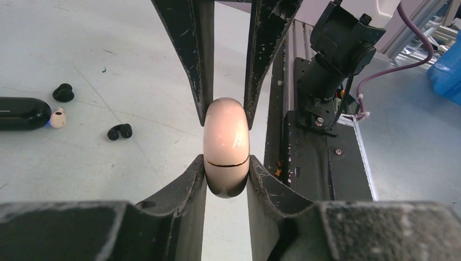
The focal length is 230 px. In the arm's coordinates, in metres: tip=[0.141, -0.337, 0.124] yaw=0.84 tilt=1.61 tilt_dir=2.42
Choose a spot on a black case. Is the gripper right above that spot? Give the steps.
Black case: pixel (19, 113)
Where the gripper would land: (228, 158)
Offset right in the picture ~ -0.199 m
Offset up in the picture ~ 0.085 m
Picture right, in the arm's axes = (cos(yaw), sin(yaw)) = (cos(0.84), sin(0.84)) = (0.667, 0.745)
Picture up, in the arm's axes = (-sin(yaw), cos(yaw)) = (-0.745, 0.667)
Move = offset right * picture right + offset up * picture up = -0.199 * (0.667, 0.745) + 0.085 * (-0.745, 0.667) = (-0.196, -0.092) m
New position = tip + move = (0.141, -0.337) + (-0.196, -0.092) = (-0.055, -0.429) m
Length of the move = sqrt((-0.196)**2 + (-0.092)**2) = 0.217 m
Lined up (within 0.02 m)? 0.217 >= 0.02, so no
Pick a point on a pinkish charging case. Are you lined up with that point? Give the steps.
Pinkish charging case: pixel (226, 138)
Where the gripper would land: (228, 158)
Offset right in the picture ~ -0.010 m
Offset up in the picture ~ -0.016 m (as if seen from straight overhead; perspective puts the point's pixel above the landing spot)
Picture right, in the arm's axes = (cos(yaw), sin(yaw)) = (cos(0.84), sin(0.84)) = (0.667, 0.745)
Picture up, in the arm's axes = (-sin(yaw), cos(yaw)) = (-0.745, 0.667)
Move = offset right * picture right + offset up * picture up = -0.010 * (0.667, 0.745) + (-0.016) * (-0.745, 0.667) = (0.005, -0.018) m
New position = tip + move = (0.141, -0.337) + (0.005, -0.018) = (0.146, -0.355) m
Length of the move = sqrt(0.005**2 + (-0.018)**2) = 0.019 m
Lined up (within 0.02 m)? 0.019 < 0.02, so yes
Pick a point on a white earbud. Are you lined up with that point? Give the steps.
White earbud: pixel (56, 117)
Where the gripper would land: (228, 158)
Offset right in the picture ~ -0.171 m
Offset up in the picture ~ 0.093 m
Picture right, in the arm's axes = (cos(yaw), sin(yaw)) = (cos(0.84), sin(0.84)) = (0.667, 0.745)
Picture up, in the arm's axes = (-sin(yaw), cos(yaw)) = (-0.745, 0.667)
Move = offset right * picture right + offset up * picture up = -0.171 * (0.667, 0.745) + 0.093 * (-0.745, 0.667) = (-0.183, -0.065) m
New position = tip + move = (0.141, -0.337) + (-0.183, -0.065) = (-0.042, -0.402) m
Length of the move = sqrt((-0.183)**2 + (-0.065)**2) = 0.194 m
Lined up (within 0.02 m)? 0.194 >= 0.02, so no
